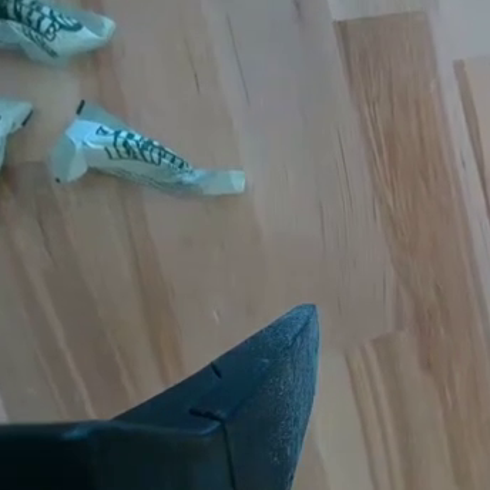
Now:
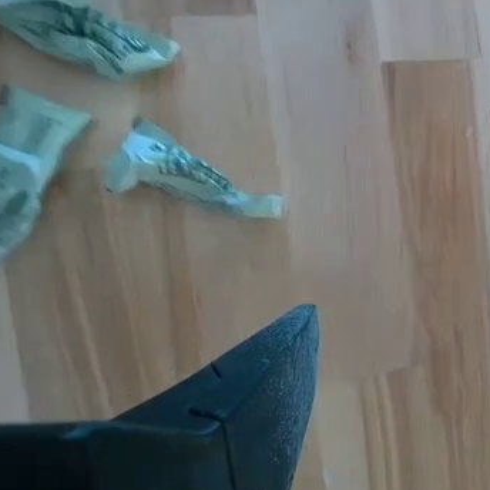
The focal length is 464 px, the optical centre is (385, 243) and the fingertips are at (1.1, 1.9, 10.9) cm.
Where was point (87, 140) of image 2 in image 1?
[31, 131]
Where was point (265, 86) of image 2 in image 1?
[212, 56]
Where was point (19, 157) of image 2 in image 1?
out of view
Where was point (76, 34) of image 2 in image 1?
out of view
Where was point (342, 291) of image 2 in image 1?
[316, 262]
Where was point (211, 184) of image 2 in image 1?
[165, 164]
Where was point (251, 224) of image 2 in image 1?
[213, 202]
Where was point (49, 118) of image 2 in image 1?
out of view
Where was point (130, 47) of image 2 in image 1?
[59, 27]
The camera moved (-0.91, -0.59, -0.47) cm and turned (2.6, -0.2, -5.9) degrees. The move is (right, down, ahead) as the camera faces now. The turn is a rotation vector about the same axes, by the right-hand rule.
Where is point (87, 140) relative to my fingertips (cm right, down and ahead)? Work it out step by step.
Match in image 1: (31, 131)
Lens distortion: small
With the camera's turn undone = (31, 131) rotated by (-2.6, 0.2, 5.9) degrees = (50, 118)
Parallax in x = 50 - 87 = -37 px
Pixels from centre = 50 - 385 = -335 px
Depth = (focal length × move right - pixels from centre × move ahead) / parallax = (464 × (-0.91) - (-335) × (-0.47)) / (-37) = (-422.24 - 157.45) / (-37) = -579.69 / (-37) = 15.7 cm
Right of the camera = (x - centre x) × depth / focal length = (87 - 385) × 15.7 / 464 = -10.1 cm
Down from the camera = (y - centre y) × depth / focal length = (140 - 243) × 15.7 / 464 = -3.5 cm
Offset = (right, down, depth) - fingertips = (-10.1, -3.5, 15.7) - (1.1, 1.9, 10.9) = (-11.2, -5.4, 4.8) cm
If I closed now, would that point be between the fingertips? no
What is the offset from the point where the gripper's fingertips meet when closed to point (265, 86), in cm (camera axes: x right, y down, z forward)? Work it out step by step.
Match in image 1: (212, 56)
Lens distortion: small
With the camera's turn undone = (212, 56) rotated by (-2.6, 0.2, 5.9) degrees = (236, 64)
Parallax in x = 236 - 265 = -29 px
Pixels from centre = 236 - 385 = -149 px
Depth = (focal length × move right - pixels from centre × move ahead) / parallax = (464 × (-0.91) - (-149) × (-0.47)) / (-29) = (-422.24 - 70.03) / (-29) = -492.27 / (-29) = 17.0 cm
Right of the camera = (x - centre x) × depth / focal length = (265 - 385) × 17.0 / 464 = -4.4 cm
Down from the camera = (y - centre y) × depth / focal length = (86 - 243) × 17.0 / 464 = -5.8 cm
Offset = (right, down, depth) - fingertips = (-4.4, -5.8, 17.0) - (1.1, 1.9, 10.9) = (-5.5, -7.7, 6.1) cm
If I closed now, would that point be between the fingertips? no
